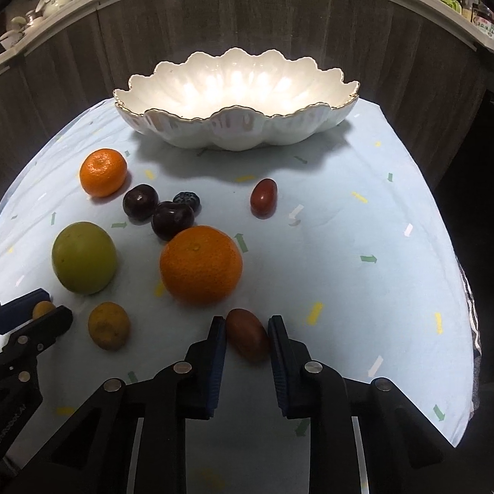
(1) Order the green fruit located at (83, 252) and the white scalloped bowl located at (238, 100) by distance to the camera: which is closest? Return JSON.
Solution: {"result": "green fruit"}
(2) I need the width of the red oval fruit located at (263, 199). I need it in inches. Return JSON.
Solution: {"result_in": 0.8}
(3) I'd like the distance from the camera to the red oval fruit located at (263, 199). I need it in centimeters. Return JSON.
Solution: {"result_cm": 16.1}
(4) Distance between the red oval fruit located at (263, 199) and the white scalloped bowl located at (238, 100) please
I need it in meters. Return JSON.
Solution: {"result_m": 0.220}
